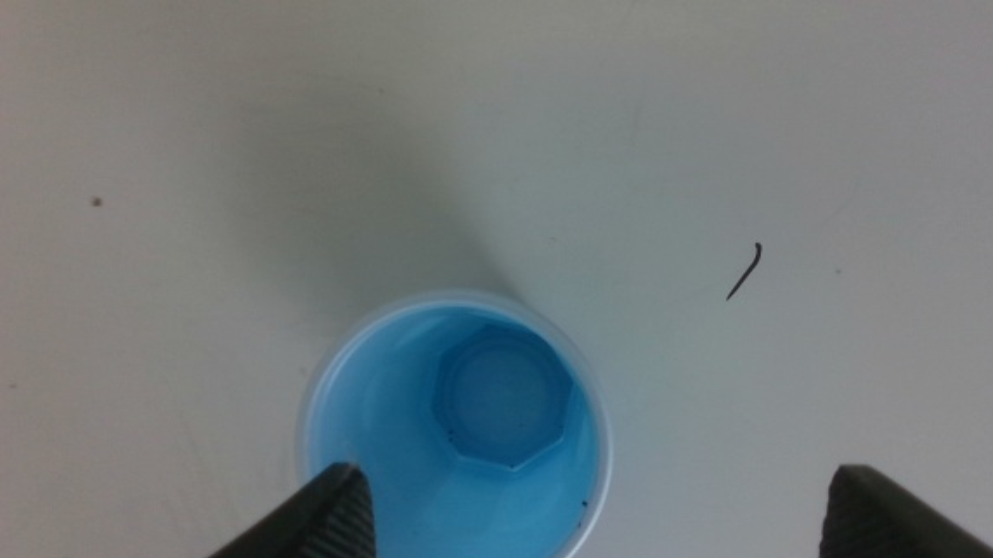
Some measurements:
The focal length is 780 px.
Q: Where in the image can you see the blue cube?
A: Not visible
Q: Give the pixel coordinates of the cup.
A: 460,453
